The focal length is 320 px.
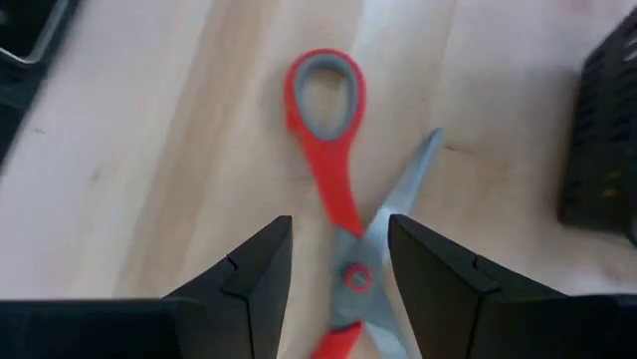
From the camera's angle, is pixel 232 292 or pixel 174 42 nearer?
pixel 232 292

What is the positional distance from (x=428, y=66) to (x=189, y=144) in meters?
0.12

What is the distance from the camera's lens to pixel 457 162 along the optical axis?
0.15 meters

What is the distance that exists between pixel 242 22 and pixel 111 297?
14.5 cm

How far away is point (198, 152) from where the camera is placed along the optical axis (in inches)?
5.98

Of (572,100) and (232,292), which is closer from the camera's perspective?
(232,292)

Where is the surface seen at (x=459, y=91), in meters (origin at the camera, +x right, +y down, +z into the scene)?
(0.070, -0.043, 0.158)

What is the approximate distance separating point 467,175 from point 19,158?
0.690 ft

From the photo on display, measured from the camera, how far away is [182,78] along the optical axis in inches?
6.21

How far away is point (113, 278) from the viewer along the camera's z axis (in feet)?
0.47

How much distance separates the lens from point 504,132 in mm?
155

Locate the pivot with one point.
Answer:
(355, 279)

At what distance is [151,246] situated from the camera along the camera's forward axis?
0.474 feet

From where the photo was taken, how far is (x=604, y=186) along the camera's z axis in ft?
0.40

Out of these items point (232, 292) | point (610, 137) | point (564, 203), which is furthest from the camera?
point (564, 203)

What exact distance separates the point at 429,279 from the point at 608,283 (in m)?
0.12

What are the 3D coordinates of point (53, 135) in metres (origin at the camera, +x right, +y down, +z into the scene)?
(-0.125, -0.020, 0.152)

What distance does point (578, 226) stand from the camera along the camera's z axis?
0.14 meters
